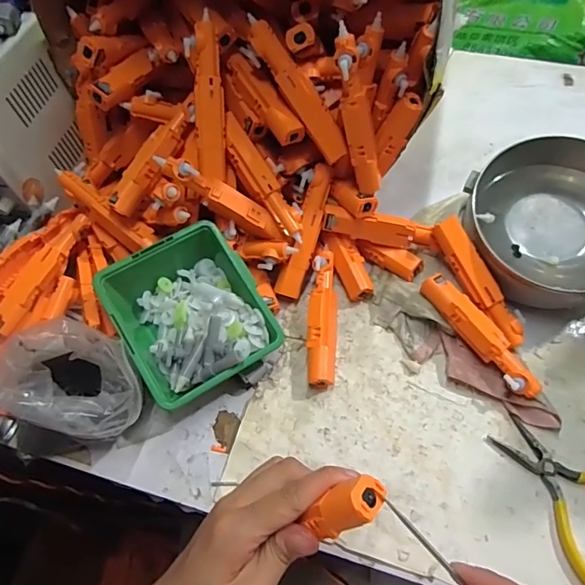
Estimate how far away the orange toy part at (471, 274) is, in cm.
39.9
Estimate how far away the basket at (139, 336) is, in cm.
38.4
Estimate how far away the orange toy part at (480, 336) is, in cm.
39.1
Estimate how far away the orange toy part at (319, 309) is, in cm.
40.6
